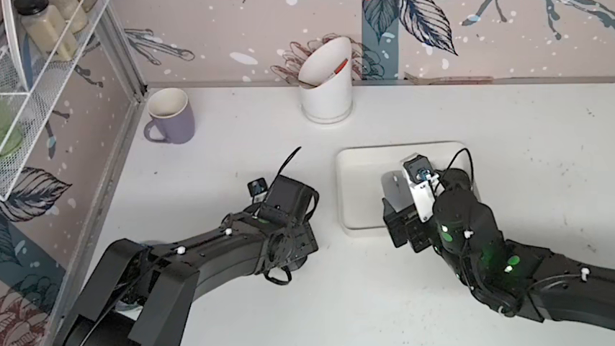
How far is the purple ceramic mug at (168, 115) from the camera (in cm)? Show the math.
Endpoints: (168, 87), (168, 143)
Physical span ≈ 11.5 cm
Apparent span = 143 - 87 = 56 px
Focal length ≈ 520 px
Depth = focal length * physical span / apparent span = 520 * 11.5 / 56 = 106.8 cm
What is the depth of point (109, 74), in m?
1.167
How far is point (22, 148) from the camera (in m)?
0.709
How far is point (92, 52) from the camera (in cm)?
109.7
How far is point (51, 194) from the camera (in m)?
0.955
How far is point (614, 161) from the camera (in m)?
1.087
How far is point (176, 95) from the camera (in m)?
1.075
